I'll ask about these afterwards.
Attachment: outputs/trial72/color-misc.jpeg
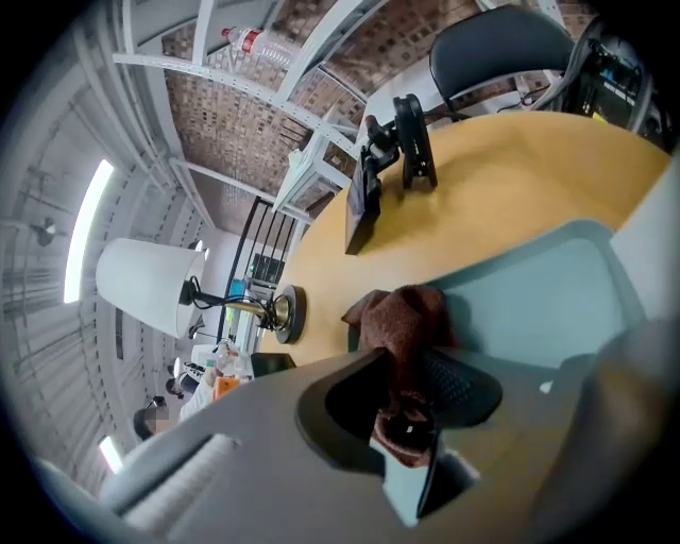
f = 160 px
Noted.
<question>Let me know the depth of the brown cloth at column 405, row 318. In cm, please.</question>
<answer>Approximately 10.6 centimetres.</answer>
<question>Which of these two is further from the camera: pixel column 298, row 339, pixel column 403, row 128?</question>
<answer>That would be pixel column 298, row 339.</answer>
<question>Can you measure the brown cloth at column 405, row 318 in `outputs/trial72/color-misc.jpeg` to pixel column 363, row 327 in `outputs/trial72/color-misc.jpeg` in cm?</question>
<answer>Best guess: 3.4 centimetres.</answer>
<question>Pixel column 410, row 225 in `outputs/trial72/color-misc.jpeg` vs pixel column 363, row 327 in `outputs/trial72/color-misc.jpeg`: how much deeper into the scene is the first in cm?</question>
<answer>Roughly 4.5 centimetres farther from the camera.</answer>
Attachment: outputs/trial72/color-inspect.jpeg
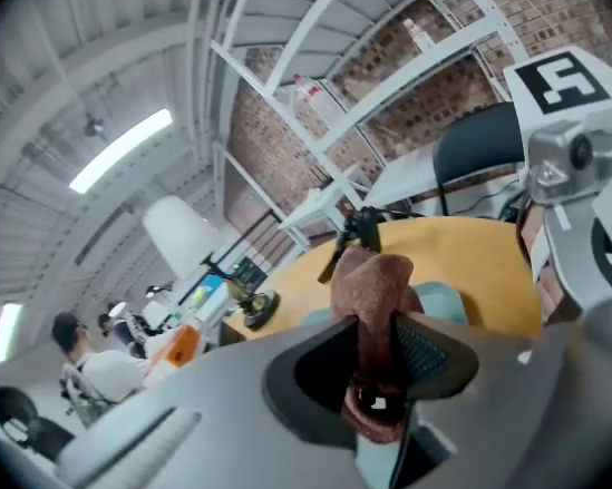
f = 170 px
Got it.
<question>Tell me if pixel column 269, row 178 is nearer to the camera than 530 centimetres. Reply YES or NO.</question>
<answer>YES</answer>
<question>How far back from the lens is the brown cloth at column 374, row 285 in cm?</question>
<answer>Estimated at 11.9 centimetres.</answer>
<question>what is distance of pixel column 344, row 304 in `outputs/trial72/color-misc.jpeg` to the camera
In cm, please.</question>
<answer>Its depth is about 22.1 centimetres.</answer>
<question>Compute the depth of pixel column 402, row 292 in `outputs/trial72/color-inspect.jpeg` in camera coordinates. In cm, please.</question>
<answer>11.7 centimetres or so.</answer>
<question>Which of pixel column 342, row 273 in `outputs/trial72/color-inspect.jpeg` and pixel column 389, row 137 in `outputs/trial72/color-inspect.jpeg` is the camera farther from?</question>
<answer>The more distant is pixel column 389, row 137 in `outputs/trial72/color-inspect.jpeg`.</answer>
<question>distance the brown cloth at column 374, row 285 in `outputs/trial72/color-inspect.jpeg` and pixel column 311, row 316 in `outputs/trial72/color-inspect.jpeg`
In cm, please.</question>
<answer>The distance is about 19.9 centimetres.</answer>
